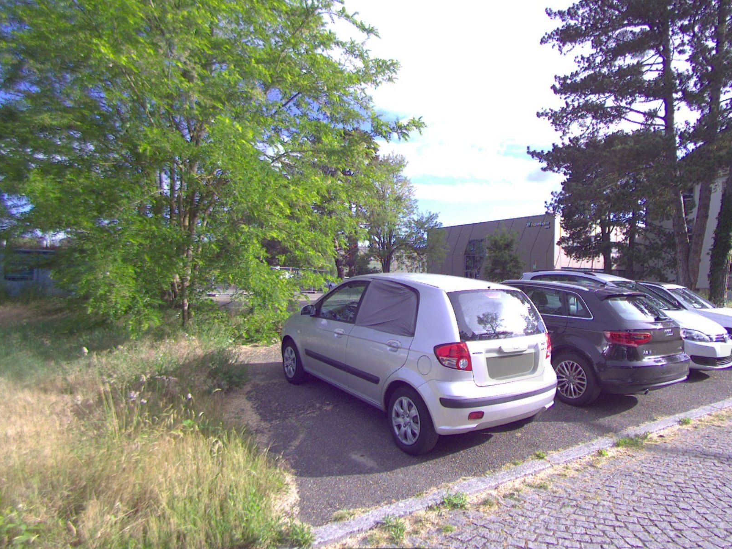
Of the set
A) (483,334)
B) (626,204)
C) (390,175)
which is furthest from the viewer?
(626,204)

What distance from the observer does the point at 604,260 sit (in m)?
47.3

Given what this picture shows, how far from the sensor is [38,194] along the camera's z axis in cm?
539

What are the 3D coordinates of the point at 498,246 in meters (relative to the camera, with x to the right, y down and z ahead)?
(15.03, -3.00, 49.84)

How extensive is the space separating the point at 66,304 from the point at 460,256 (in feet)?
223

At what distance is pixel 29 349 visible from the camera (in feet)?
21.6

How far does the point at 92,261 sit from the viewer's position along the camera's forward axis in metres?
5.45

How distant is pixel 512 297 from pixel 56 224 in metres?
5.63

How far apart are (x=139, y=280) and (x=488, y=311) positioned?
15.3 ft

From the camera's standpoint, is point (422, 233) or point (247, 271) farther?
point (422, 233)

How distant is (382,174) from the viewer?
9718 mm

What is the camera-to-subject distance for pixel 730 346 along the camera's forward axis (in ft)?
24.3

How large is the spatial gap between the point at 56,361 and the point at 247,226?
305 centimetres

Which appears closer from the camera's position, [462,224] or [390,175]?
[390,175]

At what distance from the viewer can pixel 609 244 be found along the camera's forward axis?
4205 cm

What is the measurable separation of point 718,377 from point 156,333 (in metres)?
9.24

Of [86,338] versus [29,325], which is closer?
[86,338]

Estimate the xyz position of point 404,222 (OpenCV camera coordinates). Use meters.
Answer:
(4.03, -5.19, 46.71)

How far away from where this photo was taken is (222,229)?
261 inches

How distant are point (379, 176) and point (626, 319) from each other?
5973mm

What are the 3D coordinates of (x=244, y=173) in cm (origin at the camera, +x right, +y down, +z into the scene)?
(-160, -129, 610)

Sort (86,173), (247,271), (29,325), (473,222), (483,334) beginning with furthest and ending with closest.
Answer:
(473,222), (29,325), (86,173), (247,271), (483,334)

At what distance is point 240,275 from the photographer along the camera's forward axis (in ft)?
19.9
